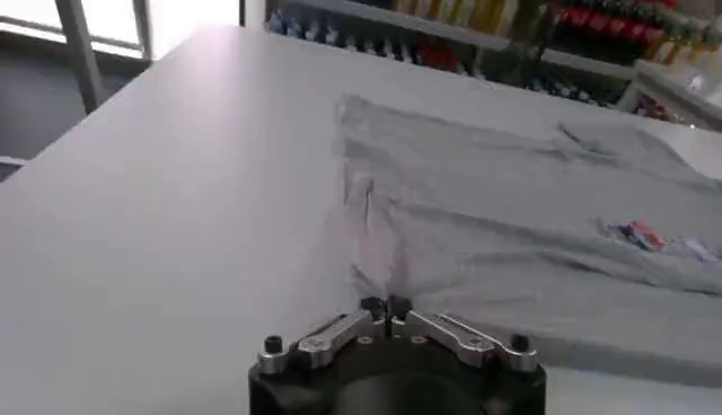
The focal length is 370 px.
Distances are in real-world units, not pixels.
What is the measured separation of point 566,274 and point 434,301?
13.7 cm

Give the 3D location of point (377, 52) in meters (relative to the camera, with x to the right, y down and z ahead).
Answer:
(0.056, -0.592, 1.374)

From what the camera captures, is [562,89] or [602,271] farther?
[562,89]

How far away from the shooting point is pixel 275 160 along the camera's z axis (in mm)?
346

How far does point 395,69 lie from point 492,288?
45.1cm

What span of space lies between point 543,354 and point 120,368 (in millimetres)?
245

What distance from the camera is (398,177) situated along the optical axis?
36.4cm

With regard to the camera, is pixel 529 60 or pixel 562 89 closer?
pixel 529 60

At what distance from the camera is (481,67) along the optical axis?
1.518 metres

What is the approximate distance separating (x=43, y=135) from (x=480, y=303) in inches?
73.79

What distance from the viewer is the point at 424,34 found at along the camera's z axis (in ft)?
4.785

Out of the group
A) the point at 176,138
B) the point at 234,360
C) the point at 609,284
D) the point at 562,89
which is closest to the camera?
the point at 234,360

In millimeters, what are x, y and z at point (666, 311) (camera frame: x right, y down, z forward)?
(244, 80, 297)

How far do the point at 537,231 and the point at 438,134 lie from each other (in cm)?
17.7

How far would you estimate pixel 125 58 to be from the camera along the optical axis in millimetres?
1921

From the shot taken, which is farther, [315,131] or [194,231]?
[315,131]

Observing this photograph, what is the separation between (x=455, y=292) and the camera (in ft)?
0.831

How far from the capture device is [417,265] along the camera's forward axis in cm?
26.5

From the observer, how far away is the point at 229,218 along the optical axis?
0.910 feet

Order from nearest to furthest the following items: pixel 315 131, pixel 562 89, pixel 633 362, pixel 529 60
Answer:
pixel 633 362 < pixel 315 131 < pixel 529 60 < pixel 562 89

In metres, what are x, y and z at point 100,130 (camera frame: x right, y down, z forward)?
(-0.229, -0.072, 0.324)

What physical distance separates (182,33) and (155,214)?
1.978 metres

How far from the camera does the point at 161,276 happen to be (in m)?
0.228
